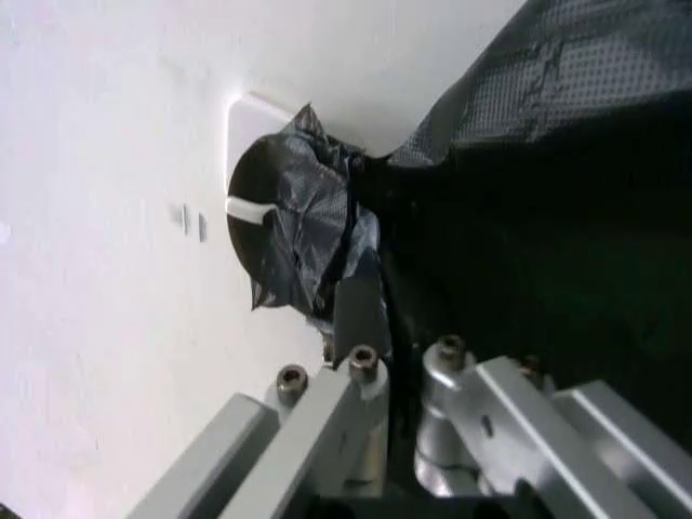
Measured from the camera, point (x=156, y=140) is 20 cm away.
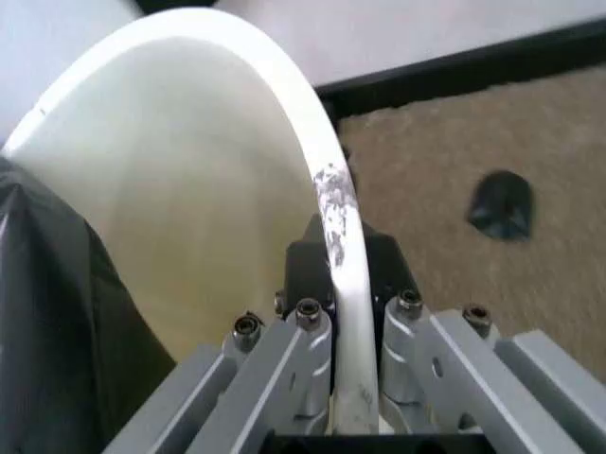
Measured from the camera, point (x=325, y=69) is 39 cm away.
